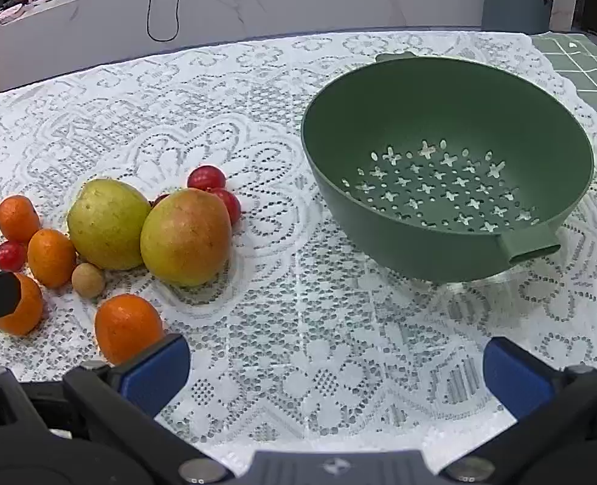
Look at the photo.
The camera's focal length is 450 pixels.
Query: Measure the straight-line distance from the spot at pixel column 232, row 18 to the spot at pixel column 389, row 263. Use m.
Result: approximately 1.529 meters
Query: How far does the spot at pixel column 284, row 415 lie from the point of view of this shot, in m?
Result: approximately 0.250 meters
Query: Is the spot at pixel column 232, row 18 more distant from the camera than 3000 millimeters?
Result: nope
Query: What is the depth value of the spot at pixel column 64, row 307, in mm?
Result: approximately 319 millimeters
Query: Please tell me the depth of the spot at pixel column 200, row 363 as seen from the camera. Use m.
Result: approximately 0.279 meters
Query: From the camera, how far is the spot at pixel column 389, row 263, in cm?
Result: approximately 26.9 centimeters
